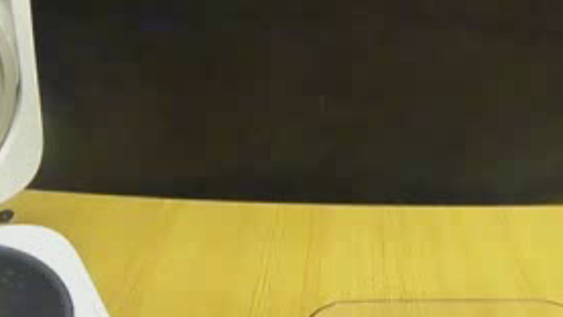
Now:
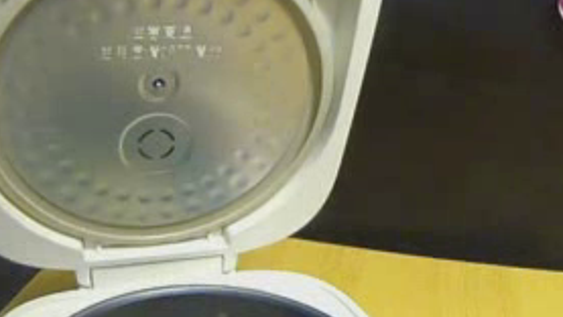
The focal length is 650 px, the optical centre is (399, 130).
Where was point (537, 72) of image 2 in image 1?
[274, 8]
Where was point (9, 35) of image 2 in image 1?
out of view
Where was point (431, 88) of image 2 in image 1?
[176, 40]
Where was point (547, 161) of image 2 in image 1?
[313, 98]
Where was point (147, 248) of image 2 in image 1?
out of view
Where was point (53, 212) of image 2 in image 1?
out of view
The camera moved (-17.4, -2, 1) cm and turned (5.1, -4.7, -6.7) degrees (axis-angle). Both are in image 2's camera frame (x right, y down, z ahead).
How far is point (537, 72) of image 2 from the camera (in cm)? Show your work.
Match in image 1: (274, 8)
Lens distortion: too large to triangulate
Depth ≈ 55.7 cm
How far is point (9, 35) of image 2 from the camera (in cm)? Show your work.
Match in image 1: out of view, so can't triangulate
Depth ≈ 26.0 cm
